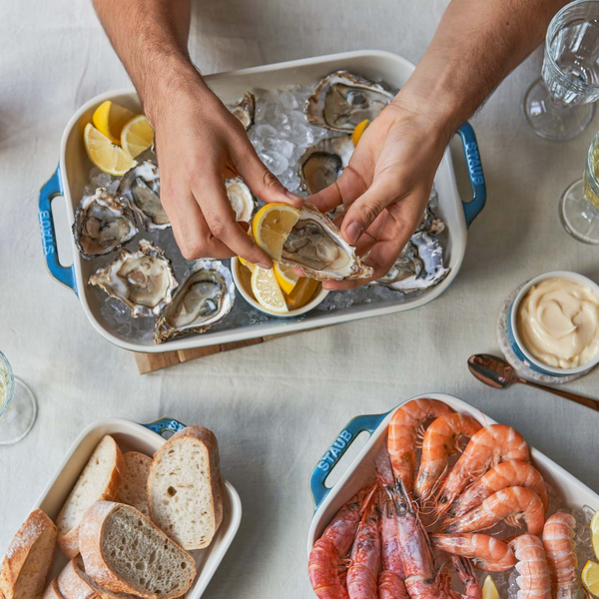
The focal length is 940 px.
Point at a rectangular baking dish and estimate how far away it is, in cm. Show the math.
Pixel: (231, 93)
Edge pixels: (42, 225), (479, 168)
Apparent size = √((479 - 42)² + (225 - 168)²) = 441 px
Real size ≈ 39.9 cm
Distance = focal length · real size / apparent size = 940 · 39.9 / 441 = 85.0 cm
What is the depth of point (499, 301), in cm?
89.4
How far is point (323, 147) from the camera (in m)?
0.877
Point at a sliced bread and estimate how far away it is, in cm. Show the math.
Pixel: (187, 487)
Edge pixels: (186, 548), (188, 426)
Apparent size = √((188 - 186)² + (548 - 426)²) = 122 px
Real size ≈ 10.6 cm
Distance = focal length · real size / apparent size = 940 · 10.6 / 122 = 81.7 cm
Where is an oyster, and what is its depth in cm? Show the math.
Pixel: (321, 249)
Edge pixels: (293, 228), (366, 278)
Apparent size = √((366 - 293)² + (278 - 228)²) = 88 px
Real size ≈ 7.2 cm
Distance = focal length · real size / apparent size = 940 · 7.2 / 88 = 76.9 cm
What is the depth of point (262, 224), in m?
0.720
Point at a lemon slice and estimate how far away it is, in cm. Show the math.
Pixel: (274, 227)
Edge pixels: (264, 250), (284, 204)
Apparent size = √((284 - 264)² + (250 - 204)²) = 50 px
Real size ≈ 3.9 cm
Distance = focal length · real size / apparent size = 940 · 3.9 / 50 = 73.3 cm
